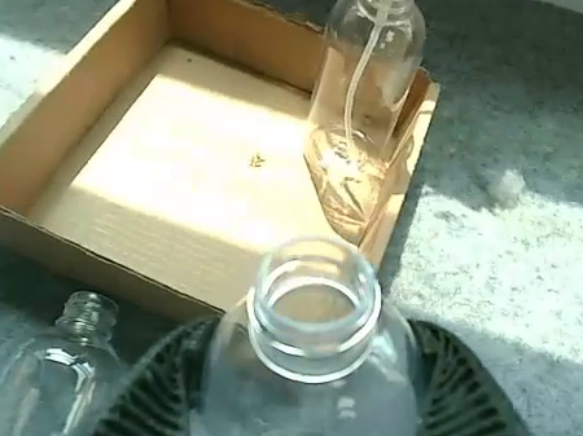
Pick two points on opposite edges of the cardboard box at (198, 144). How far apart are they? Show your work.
Physical size ≈ 16.2 cm
Opposite edges: (79, 279), (306, 23)
Apparent size = √((306 - 79)² + (279 - 23)²) = 342 px
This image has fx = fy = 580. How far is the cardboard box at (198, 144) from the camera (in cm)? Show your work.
Depth = focal length × physical size / apparent size = 580 × 16.2 / 342 = 27.5 cm
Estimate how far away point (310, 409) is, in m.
0.108
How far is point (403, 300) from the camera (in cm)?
26.8
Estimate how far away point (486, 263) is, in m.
0.288
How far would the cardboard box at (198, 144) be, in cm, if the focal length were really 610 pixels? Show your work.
Depth = focal length × physical size / apparent size = 610 × 16.2 / 342 = 28.9 cm
